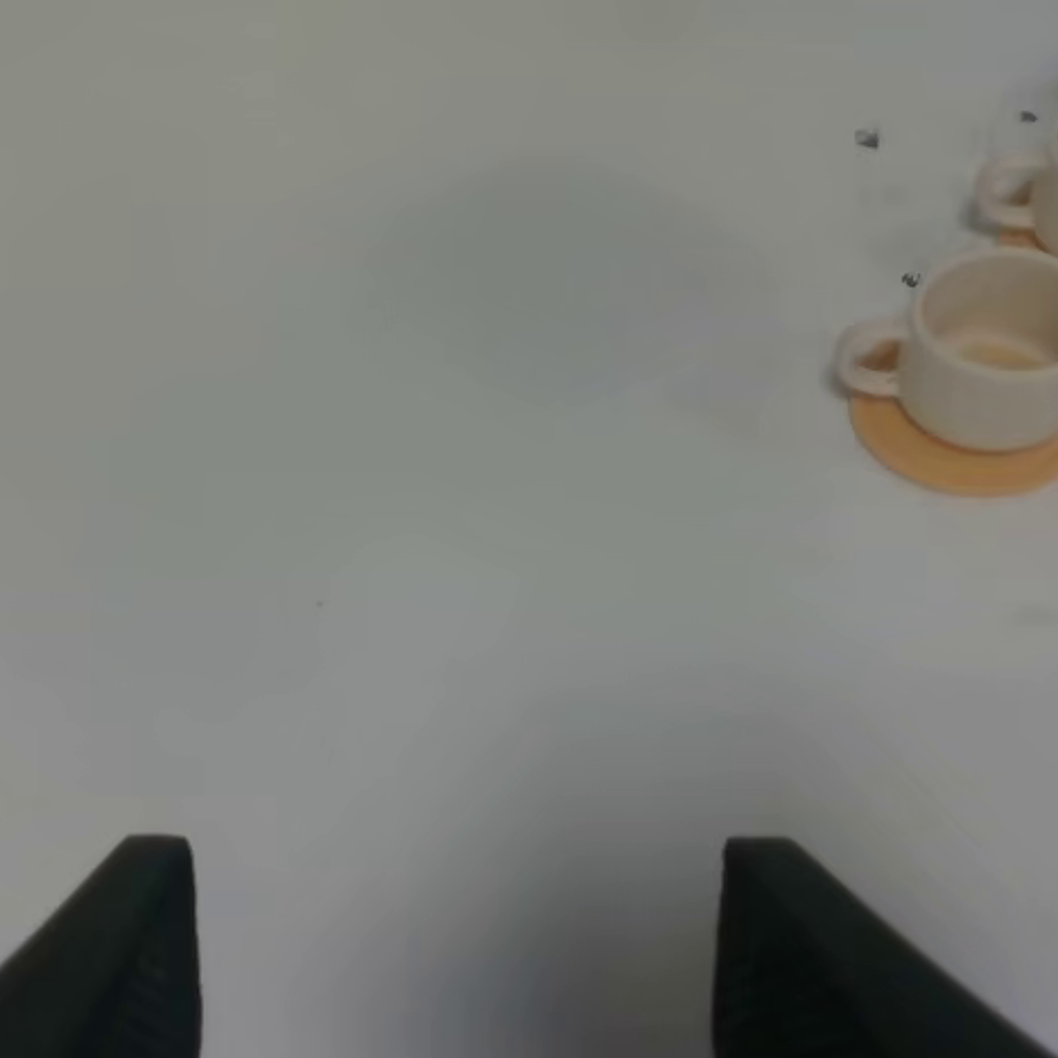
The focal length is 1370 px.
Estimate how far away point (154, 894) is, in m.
0.106
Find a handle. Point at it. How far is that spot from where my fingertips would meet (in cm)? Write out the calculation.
Where the fingertips would meet: pixel (470, 883), depth ≈ 12.4 cm
Handle: pixel (864, 337), depth ≈ 40.5 cm
Ahead = object depth - fingertip depth = 40.5 - 12.4 = 28.1 cm
Right of the fingertips ≈ 12.3 cm
Down from the fingertips ≈ -9.2 cm
Straight-line distance = sqrt(ahead^2 + right^2 + down^2) = sqrt(28.1^2 + 12.3^2 + (-9.2)^2) = 32.0 cm
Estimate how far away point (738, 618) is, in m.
0.383
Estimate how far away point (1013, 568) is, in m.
0.380
